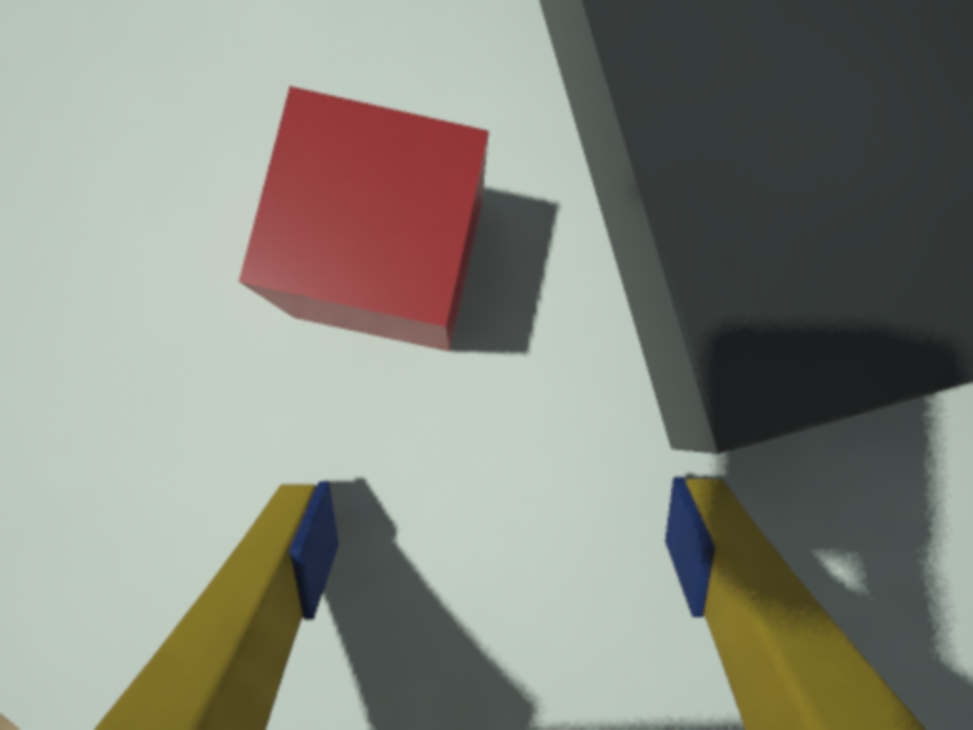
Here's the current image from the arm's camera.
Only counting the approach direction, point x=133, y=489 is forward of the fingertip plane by 5 mm.
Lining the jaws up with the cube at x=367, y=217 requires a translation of 21 mm to the left and 53 mm up.
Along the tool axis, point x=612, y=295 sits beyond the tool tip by 30 mm.
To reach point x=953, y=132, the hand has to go right.
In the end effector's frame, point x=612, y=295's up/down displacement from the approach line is 32 mm up.
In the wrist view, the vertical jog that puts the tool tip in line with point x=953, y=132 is 64 mm up.
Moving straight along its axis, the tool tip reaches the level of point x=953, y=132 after 23 mm.
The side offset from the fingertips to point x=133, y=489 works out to 71 mm to the left.
